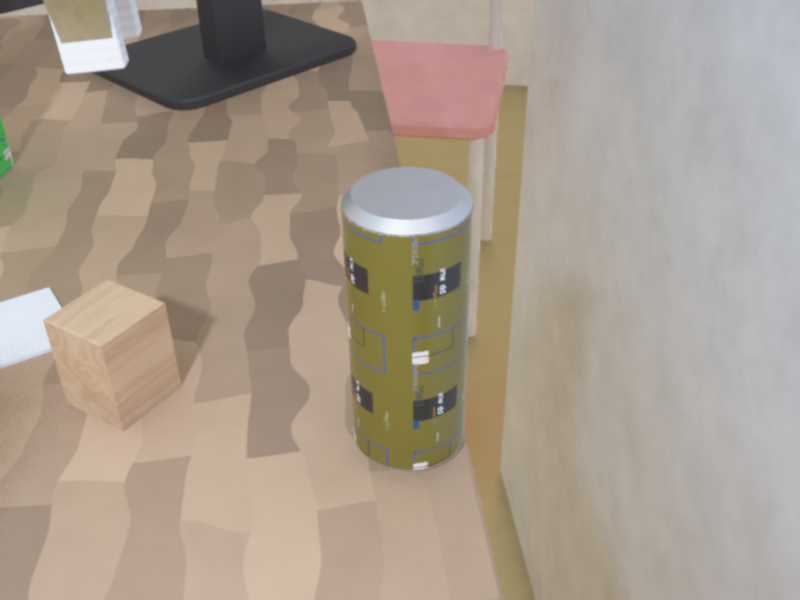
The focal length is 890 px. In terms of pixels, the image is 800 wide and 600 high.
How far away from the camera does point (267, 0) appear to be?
113.78 inches

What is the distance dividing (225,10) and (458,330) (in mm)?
548

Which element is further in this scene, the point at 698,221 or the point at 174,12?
the point at 174,12

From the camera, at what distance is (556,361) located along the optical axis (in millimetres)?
1072

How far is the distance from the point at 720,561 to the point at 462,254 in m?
0.406

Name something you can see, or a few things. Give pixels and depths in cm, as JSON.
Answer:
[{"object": "can", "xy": [407, 313], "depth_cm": 35.9}, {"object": "monitor", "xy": [222, 53], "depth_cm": 82.9}]

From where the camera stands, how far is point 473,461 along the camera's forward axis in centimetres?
152.0

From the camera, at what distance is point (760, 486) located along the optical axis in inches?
22.50

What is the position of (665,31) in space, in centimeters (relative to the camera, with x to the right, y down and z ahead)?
(20.0, -20.2, 67.3)

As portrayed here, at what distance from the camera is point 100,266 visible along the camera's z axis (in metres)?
0.565

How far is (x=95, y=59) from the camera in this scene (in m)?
0.222

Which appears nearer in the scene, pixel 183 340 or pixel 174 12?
pixel 183 340

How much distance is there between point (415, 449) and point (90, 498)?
0.149 metres

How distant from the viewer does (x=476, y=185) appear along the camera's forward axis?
1.610 m

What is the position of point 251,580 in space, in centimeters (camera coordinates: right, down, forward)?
(-6.1, 11.5, 36.6)

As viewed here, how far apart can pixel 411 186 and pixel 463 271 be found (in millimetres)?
40

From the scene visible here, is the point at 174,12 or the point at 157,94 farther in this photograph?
the point at 174,12

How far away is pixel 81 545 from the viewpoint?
382mm
